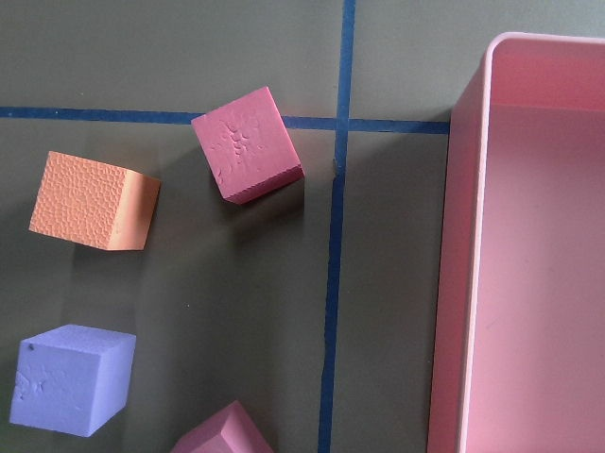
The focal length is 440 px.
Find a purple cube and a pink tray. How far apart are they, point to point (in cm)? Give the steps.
Purple cube: pixel (72, 381), depth ≈ 30.9 cm
Pink tray: pixel (520, 370), depth ≈ 34.7 cm
Gap across the image ≈ 33.6 cm
Depth gap = 34.7 - 30.9 = 3.8 cm
Distance = sqrt(gap across the image^2 + depth gap^2) = sqrt(33.6^2 + 3.8^2) = 33.8 cm
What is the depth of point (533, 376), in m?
0.346
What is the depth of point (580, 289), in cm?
34.6
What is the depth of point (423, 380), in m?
0.353
